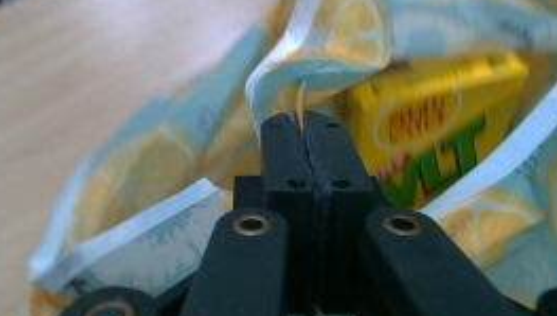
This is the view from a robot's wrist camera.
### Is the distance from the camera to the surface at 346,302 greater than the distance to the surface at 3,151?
No.

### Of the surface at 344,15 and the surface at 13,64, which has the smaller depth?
The surface at 344,15.

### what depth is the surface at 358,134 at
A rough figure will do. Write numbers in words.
Sixteen centimetres.

